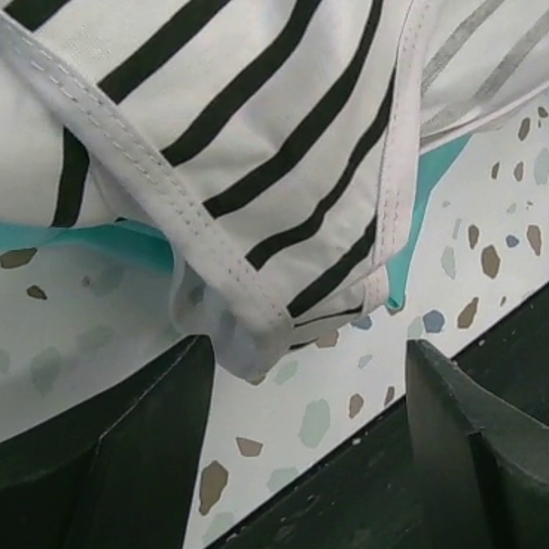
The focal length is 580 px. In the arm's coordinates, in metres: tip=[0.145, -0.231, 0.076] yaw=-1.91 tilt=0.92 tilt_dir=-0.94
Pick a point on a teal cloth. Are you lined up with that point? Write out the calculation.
Teal cloth: at (130, 241)
Going straight down, the gripper lands at: (293, 344)
Gap right in the image ≈ -0.024 m
Gap up in the image ≈ 0.024 m
Image right, in the arm's axes = (cos(yaw), sin(yaw)) = (cos(-1.91), sin(-1.91)) = (-0.333, -0.943)
Image up, in the arm's axes = (-sin(yaw), cos(yaw)) = (0.943, -0.333)
Move = gap right × image right + gap up × image up = -0.024 × (-0.333, -0.943) + 0.024 × (0.943, -0.333) = (0.031, 0.015) m
Goal = tip + move = (0.145, -0.231) + (0.031, 0.015) = (0.176, -0.216) m
Length of the move = √(0.031² + 0.015²) = 0.034 m
Lined up (within 0.02 m)? 0.034 ≥ 0.02, so no
